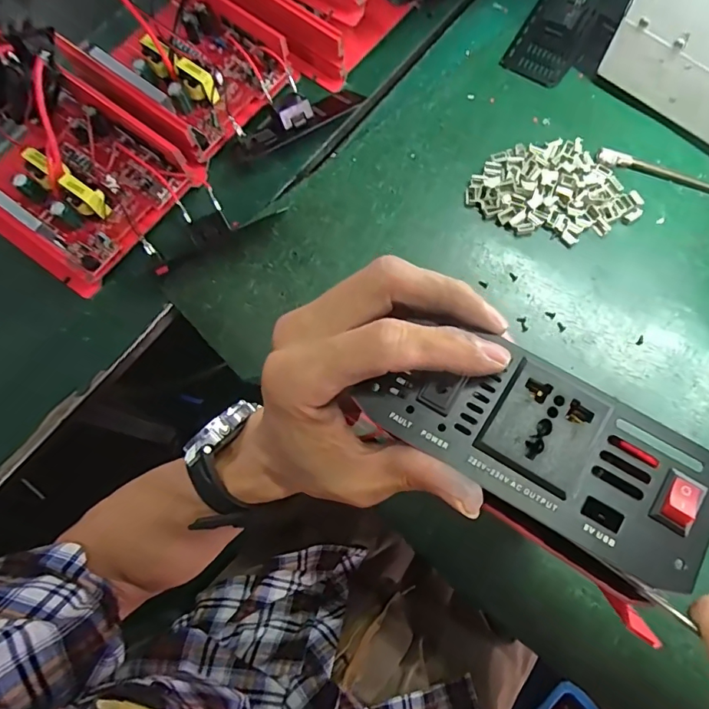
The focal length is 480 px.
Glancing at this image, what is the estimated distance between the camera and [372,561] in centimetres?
52.7

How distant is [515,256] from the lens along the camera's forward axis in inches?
18.48

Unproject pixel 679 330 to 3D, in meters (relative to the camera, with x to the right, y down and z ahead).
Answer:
(0.314, -0.022, 0.432)

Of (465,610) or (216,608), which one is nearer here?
(216,608)

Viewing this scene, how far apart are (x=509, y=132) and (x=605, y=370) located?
0.899ft

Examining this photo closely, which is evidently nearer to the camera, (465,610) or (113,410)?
(465,610)

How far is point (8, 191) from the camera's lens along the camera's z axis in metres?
0.49

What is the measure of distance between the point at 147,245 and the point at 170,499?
0.24m

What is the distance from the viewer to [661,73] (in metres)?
0.46

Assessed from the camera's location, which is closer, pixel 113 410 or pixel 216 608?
pixel 216 608

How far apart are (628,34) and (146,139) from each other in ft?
1.53

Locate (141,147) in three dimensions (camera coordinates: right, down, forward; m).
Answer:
(-0.194, -0.189, 0.486)

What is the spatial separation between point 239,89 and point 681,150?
46.9cm

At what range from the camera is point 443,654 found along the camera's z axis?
493mm

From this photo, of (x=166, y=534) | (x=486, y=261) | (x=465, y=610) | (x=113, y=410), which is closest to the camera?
(x=166, y=534)

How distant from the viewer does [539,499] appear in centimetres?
16.9

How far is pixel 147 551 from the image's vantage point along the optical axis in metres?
0.33

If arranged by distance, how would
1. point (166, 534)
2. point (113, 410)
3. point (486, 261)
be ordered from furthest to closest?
point (113, 410), point (486, 261), point (166, 534)

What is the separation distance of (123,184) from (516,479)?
46.5 cm

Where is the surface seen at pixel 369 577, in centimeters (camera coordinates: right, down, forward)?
(1.9, 24.8, 51.5)

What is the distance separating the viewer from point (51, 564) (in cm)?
34.0

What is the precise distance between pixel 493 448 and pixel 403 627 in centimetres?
40.0

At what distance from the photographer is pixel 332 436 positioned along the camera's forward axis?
20.3 cm
